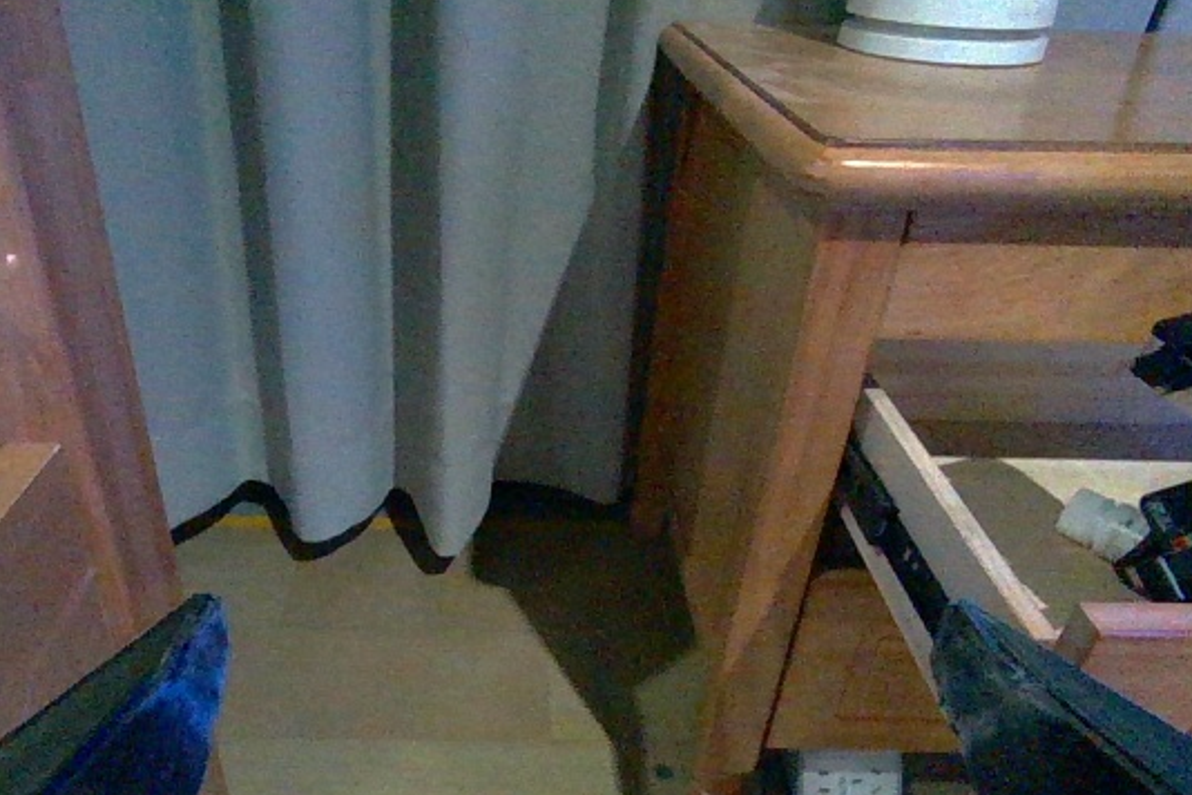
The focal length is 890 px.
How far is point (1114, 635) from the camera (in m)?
0.279
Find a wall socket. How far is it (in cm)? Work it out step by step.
Position in the image: (849, 784)
Endpoints: (791, 784), (902, 784)
Size in pixels = 902 - 791 = 111 px
Real size: about 8.4 cm
Depth = focal length * real size / size in pixels = 890 * 8.4 / 111 = 67.4 cm
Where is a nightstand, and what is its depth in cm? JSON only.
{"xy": [856, 146], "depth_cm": 37.4}
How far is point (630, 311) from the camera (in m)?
0.813
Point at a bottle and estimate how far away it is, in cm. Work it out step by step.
Position in the image: (1101, 530)
Endpoints: (1065, 502), (1139, 544)
Size in pixels = sqrt((1139 - 1065)^2 + (544 - 502)^2) = 85 px
Real size: about 3.7 cm
Depth = focal length * real size / size in pixels = 890 * 3.7 / 85 = 38.7 cm
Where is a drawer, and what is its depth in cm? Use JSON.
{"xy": [945, 546], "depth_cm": 34.5}
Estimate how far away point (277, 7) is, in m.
0.619
